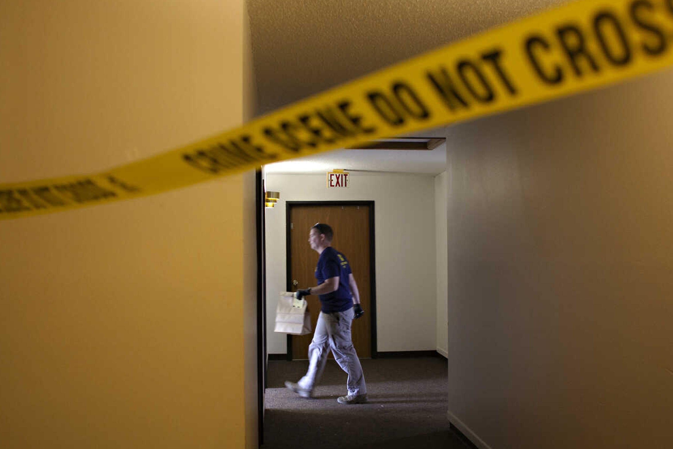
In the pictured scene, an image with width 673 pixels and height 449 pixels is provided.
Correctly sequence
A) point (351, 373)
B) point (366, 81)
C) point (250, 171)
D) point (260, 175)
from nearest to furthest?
point (366, 81)
point (250, 171)
point (260, 175)
point (351, 373)

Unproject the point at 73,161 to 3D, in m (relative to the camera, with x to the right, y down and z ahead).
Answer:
(-0.74, -0.18, 1.70)

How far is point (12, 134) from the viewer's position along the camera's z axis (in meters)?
1.67

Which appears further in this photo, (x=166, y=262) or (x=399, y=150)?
(x=399, y=150)

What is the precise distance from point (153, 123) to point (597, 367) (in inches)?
77.4

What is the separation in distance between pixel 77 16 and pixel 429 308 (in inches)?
252

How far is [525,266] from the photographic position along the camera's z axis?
123 inches

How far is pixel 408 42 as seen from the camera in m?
2.97

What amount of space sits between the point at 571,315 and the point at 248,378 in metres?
1.47

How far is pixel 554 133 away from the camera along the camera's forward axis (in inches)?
112

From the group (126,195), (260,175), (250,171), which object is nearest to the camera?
(126,195)

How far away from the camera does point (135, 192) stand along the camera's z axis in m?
0.90

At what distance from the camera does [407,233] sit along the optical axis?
299 inches

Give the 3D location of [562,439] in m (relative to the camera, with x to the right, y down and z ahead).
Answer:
(1.05, 1.00, 2.71)

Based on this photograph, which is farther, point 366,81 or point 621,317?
point 621,317

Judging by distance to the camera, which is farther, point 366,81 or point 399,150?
point 399,150

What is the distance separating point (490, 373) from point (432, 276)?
3970 mm

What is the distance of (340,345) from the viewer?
507 cm

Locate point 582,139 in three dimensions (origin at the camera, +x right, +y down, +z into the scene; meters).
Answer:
(1.08, -0.37, 2.58)

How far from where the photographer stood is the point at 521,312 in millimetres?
3160

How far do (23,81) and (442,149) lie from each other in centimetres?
451

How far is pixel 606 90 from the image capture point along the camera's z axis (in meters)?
2.40

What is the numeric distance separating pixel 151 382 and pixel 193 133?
75 centimetres
